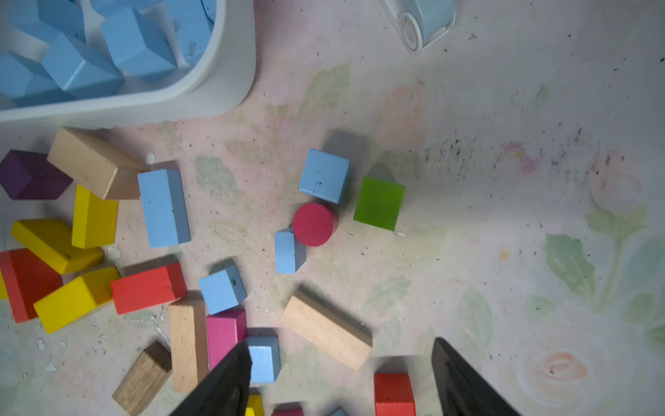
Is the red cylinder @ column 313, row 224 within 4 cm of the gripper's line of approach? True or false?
true
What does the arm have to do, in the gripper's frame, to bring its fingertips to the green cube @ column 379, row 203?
right: 2.8 cm, up: 2.3 cm, forward: 8.4 cm
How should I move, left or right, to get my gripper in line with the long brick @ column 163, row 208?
left
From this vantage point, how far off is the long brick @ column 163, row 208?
~19.6 cm
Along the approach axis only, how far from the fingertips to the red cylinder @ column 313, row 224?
~8.3 cm
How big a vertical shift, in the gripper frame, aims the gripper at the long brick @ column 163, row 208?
up: 0.5 cm
